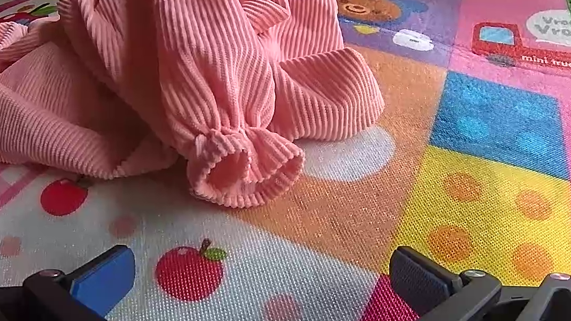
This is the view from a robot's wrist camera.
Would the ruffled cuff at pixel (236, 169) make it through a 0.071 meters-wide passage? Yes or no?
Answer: Yes.
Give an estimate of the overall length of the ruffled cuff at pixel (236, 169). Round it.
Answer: 0.05 meters.
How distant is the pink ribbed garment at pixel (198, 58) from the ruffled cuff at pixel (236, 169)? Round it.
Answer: 0.06 meters.
